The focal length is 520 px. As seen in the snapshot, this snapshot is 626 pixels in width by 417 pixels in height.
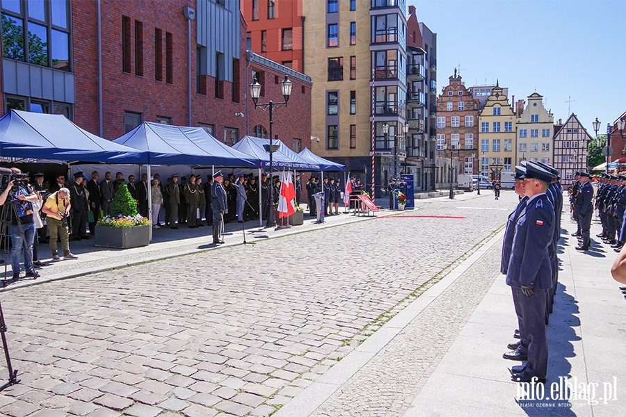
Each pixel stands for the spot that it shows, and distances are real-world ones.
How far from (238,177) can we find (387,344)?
1851 centimetres

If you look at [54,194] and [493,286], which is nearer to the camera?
[493,286]

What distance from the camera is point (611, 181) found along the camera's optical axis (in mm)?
14984

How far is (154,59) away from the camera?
72.3 feet

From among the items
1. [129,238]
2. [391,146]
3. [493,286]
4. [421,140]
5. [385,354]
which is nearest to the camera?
[385,354]

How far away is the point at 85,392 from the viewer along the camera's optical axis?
14.1ft

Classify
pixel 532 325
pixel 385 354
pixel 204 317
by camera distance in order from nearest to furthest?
pixel 532 325, pixel 385 354, pixel 204 317

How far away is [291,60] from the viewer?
4869 cm

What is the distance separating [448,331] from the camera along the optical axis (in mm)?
6039

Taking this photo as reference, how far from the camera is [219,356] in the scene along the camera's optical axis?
5199 mm

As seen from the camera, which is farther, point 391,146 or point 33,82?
point 391,146

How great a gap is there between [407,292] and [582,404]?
4.19m

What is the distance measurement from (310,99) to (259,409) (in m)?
35.1

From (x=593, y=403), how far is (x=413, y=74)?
5461cm

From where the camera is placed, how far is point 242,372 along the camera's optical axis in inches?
189

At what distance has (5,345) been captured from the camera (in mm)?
4398

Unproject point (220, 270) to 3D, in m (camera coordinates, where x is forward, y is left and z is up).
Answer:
(10.18, 1.81, -1.21)

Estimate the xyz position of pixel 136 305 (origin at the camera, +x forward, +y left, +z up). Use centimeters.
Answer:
(730, 246, -136)

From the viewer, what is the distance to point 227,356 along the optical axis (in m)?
5.21

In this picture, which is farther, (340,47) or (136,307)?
(340,47)

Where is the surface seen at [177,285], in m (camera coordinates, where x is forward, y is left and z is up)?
(8.75, 2.28, -1.29)

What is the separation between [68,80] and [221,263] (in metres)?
11.1

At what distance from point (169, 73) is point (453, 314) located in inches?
773
